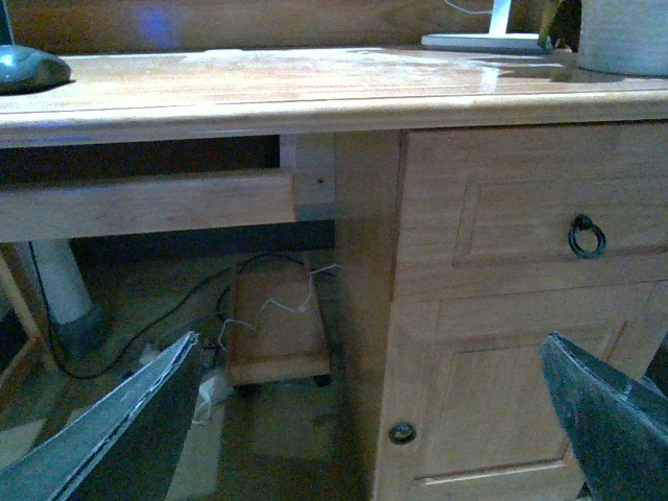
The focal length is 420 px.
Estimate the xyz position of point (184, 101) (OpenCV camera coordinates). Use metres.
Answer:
(-0.123, -0.126, 0.340)

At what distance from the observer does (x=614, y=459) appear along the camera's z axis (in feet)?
0.26

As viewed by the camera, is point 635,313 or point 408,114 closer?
point 408,114

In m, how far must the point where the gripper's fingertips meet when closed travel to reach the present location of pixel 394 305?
0.38

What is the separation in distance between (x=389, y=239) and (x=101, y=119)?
0.946 ft

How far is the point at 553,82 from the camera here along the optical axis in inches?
16.00

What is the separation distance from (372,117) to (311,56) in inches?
12.80

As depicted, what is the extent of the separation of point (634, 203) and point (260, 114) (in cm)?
39.2

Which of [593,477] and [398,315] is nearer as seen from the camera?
[593,477]

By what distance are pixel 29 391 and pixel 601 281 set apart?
1247 mm

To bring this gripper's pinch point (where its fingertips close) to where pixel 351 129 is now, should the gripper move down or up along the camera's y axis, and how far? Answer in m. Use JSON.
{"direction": "up", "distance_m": 0.129}

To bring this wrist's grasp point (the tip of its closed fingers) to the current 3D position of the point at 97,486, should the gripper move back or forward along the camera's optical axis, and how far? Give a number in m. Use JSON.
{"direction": "back", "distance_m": 0.036}

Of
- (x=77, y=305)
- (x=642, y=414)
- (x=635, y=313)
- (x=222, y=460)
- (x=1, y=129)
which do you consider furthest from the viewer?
(x=77, y=305)

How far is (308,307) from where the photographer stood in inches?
46.12

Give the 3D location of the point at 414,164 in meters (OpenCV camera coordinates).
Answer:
(0.073, -0.083, 0.377)

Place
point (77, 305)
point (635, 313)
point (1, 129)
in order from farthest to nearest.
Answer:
1. point (77, 305)
2. point (635, 313)
3. point (1, 129)

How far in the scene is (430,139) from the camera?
36.7 centimetres

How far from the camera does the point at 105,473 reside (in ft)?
0.21

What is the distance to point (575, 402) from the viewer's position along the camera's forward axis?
0.09 metres

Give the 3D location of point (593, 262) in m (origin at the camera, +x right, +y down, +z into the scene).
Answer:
(0.296, 0.008, 0.470)

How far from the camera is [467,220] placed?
1.376 feet

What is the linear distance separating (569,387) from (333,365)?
1.05 m

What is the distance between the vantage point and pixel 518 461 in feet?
2.22

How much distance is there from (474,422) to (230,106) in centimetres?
54.5

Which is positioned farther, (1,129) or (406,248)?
(406,248)

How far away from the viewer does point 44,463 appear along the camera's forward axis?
6.2 cm

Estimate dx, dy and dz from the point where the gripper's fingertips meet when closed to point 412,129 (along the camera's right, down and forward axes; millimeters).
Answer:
(62, -134, 267)
